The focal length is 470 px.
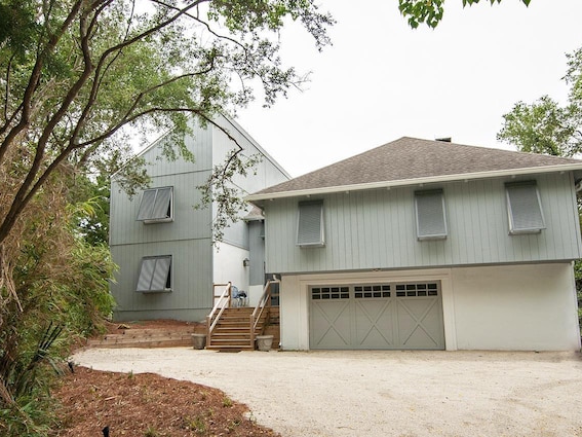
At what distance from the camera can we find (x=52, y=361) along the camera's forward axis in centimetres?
555

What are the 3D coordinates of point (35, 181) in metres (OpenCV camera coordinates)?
(-3.02, -0.44, 5.56)

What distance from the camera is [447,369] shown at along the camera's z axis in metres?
9.43

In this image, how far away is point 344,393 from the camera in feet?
23.2

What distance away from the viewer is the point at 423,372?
9066 mm

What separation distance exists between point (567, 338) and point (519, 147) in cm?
798

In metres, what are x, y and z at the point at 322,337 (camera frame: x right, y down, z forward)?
(0.94, 3.49, 13.74)

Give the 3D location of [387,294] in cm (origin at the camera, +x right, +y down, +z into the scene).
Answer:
(277, 218, 1342)

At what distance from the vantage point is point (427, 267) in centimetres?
1253

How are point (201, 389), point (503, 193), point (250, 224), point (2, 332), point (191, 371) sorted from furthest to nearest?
1. point (250, 224)
2. point (503, 193)
3. point (191, 371)
4. point (201, 389)
5. point (2, 332)

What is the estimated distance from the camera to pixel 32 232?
209 inches

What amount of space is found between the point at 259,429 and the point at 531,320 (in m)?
9.36

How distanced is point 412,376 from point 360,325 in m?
4.87

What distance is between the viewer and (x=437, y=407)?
620 cm

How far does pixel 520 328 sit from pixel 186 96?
11.4 meters

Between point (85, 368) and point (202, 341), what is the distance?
5483 mm

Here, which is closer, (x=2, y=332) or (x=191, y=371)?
(x=2, y=332)

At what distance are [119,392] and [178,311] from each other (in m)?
10.8

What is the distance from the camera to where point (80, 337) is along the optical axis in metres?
6.76

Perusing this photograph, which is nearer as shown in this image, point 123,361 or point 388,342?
point 123,361

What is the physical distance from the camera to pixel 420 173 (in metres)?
12.8

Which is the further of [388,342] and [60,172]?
[388,342]

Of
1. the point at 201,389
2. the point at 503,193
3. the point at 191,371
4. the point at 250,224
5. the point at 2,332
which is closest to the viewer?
the point at 2,332
